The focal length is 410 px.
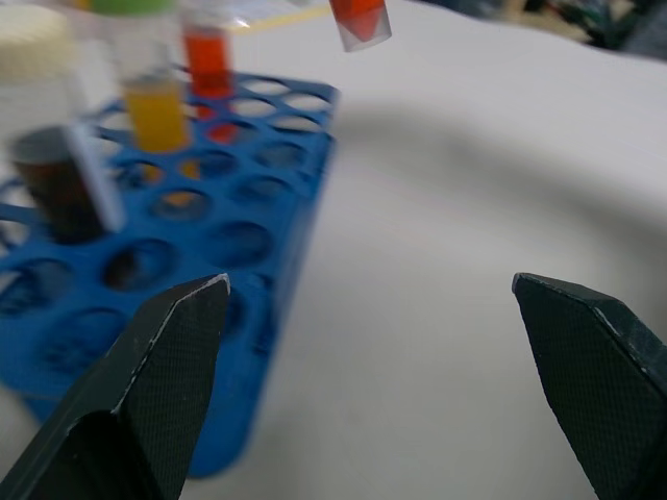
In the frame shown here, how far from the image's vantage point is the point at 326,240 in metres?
0.231

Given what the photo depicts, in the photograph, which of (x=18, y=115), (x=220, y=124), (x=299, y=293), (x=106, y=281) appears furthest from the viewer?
(x=220, y=124)

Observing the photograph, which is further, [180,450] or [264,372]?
[264,372]

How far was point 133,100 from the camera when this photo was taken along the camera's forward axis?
201 millimetres

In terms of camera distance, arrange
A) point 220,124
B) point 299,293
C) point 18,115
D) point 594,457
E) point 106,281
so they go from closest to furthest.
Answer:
point 594,457
point 18,115
point 106,281
point 299,293
point 220,124

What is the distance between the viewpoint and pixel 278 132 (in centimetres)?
23.7

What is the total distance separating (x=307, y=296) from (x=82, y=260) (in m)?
0.097

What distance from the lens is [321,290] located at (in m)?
0.204

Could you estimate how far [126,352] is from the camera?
0.208ft

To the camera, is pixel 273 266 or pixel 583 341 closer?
pixel 583 341

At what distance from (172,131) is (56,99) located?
86mm

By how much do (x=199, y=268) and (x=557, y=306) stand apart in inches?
4.74

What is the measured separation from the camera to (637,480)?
61 millimetres

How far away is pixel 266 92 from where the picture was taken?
27.9 cm

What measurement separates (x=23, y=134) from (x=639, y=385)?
17.4 centimetres

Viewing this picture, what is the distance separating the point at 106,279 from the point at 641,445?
16.1 cm

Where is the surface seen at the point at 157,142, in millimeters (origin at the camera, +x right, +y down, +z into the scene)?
(-92, -58, 215)

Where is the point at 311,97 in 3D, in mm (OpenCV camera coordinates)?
(-16, -106, 281)

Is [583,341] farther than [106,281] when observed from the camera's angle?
No

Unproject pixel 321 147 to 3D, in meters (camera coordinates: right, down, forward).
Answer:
(-0.007, -0.061, 0.239)

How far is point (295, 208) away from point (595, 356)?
0.467 feet

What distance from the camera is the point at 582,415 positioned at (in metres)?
0.074

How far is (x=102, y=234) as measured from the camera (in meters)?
0.167
